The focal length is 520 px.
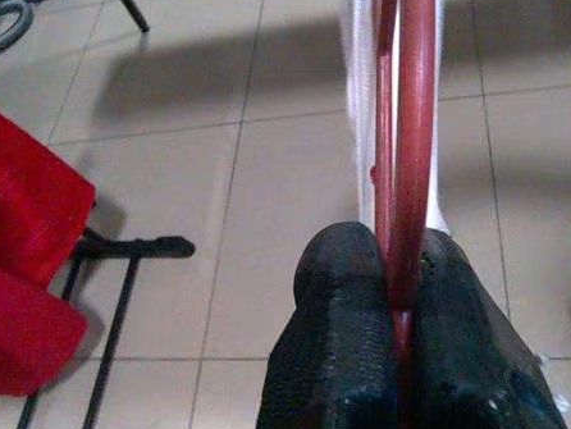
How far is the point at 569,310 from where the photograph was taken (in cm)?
80.1

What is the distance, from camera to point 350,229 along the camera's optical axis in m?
0.081

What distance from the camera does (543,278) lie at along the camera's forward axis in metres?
0.834

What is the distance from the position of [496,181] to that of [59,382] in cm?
90.4

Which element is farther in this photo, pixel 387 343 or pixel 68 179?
pixel 68 179

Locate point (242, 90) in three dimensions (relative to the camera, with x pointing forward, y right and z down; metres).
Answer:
(1.207, -0.097, -0.286)

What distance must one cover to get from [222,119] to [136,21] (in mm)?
424

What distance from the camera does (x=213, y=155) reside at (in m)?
1.148

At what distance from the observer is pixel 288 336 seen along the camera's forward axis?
2.63 inches

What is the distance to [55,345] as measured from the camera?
2.900 ft

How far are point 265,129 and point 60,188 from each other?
0.430 meters

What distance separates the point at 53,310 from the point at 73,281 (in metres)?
0.247

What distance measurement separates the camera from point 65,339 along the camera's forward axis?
2.962ft

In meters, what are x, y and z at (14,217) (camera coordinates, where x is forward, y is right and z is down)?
(0.839, -0.416, 0.004)

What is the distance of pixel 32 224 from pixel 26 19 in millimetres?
957

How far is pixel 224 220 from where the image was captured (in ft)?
3.494

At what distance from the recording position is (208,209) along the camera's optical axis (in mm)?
1089

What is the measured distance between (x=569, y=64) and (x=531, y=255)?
17.26 inches

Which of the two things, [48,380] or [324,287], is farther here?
[48,380]

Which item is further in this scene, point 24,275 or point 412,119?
point 24,275

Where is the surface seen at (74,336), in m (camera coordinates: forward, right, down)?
(0.919, -0.357, 0.209)
